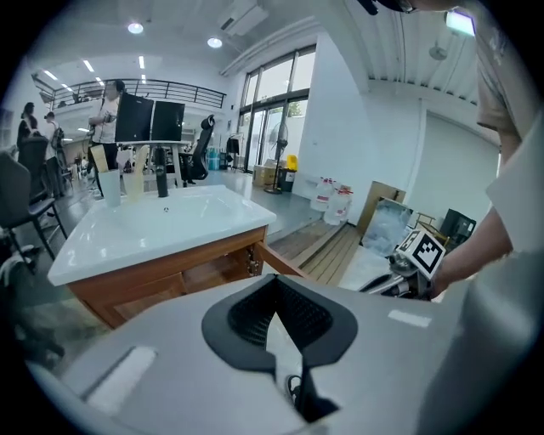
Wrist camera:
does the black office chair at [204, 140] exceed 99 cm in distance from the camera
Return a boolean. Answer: true
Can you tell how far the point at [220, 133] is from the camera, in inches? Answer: 197.6 in
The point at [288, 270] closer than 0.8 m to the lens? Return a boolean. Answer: true
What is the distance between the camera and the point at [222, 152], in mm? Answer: 4781 mm
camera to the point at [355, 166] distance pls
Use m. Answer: 2.045 m
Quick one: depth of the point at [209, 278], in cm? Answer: 51.2 cm
